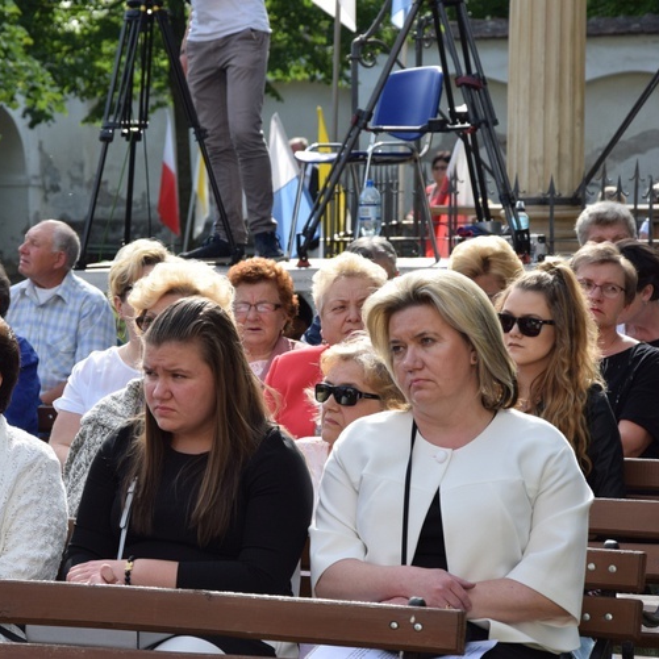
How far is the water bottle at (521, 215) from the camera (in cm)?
1812.5
